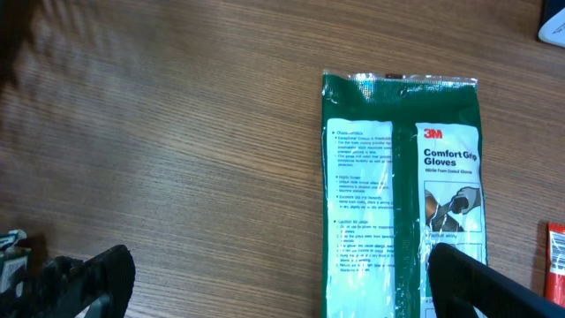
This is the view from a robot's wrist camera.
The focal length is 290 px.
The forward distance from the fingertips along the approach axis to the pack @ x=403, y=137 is 14.6 cm.
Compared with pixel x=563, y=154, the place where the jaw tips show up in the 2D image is lower.
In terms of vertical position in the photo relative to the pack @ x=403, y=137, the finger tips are further down.
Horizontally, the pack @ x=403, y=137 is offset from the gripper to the right.
